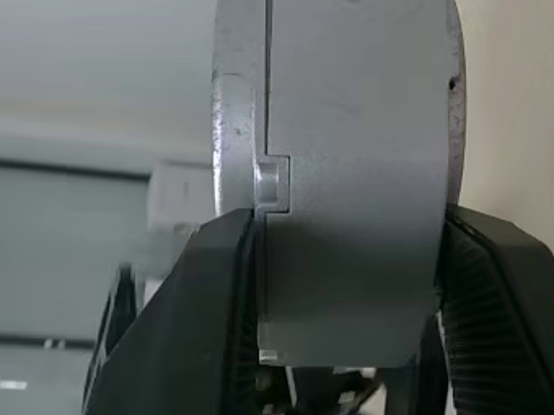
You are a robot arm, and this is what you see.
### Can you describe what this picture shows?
A close-up view shows two dark gripper fingers holding a large, rounded grey object with a notched seam, against a blurry pale background.

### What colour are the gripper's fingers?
The gripper's fingers are black.

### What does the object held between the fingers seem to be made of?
It looks like metal.

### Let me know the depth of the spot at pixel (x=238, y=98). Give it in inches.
3.8 inches.

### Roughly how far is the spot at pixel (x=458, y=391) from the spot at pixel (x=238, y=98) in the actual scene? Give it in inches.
2.0 inches.

